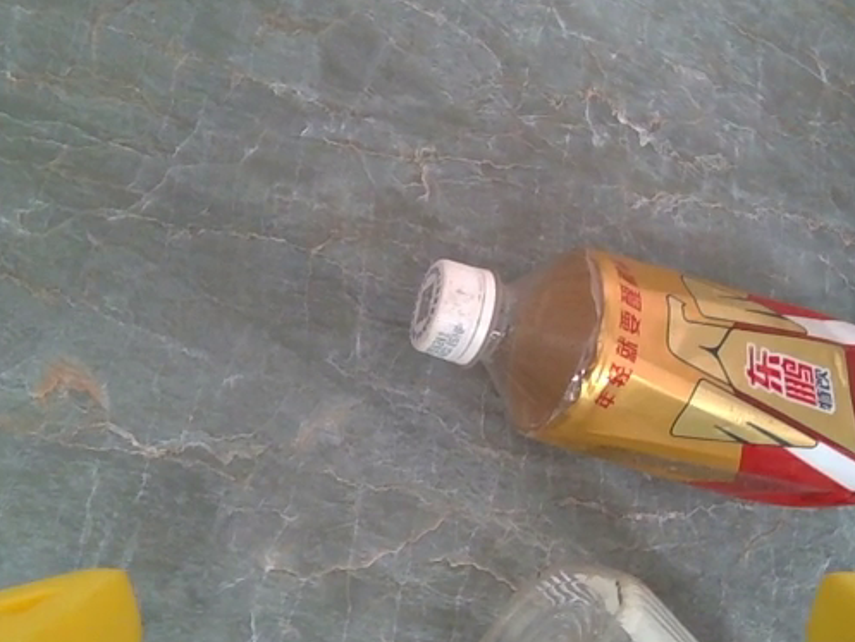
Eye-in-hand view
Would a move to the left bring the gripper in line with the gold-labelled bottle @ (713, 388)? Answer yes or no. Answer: No
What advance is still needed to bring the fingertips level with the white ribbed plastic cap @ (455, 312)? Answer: 11.4 cm
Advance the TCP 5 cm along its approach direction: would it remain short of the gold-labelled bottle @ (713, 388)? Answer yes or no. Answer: Yes
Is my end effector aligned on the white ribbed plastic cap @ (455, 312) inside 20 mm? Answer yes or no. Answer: Yes
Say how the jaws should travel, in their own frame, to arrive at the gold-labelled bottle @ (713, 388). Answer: Right: 7.3 cm, down: 2.7 cm, forward: 11.2 cm
